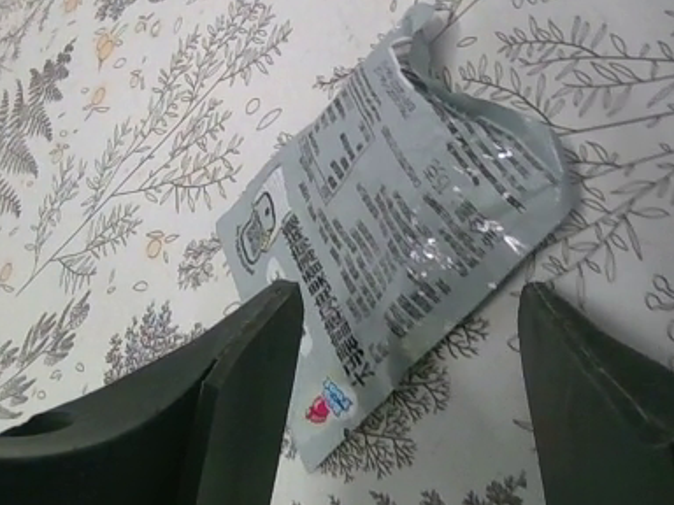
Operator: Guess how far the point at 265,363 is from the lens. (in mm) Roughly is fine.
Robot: Approximately 123 millimeters
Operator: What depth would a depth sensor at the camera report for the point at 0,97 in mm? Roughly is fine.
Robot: Approximately 380 millimeters
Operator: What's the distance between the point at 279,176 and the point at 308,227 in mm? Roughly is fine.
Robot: Approximately 24 millimeters
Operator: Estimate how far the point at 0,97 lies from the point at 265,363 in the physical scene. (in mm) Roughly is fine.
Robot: Approximately 323 millimeters
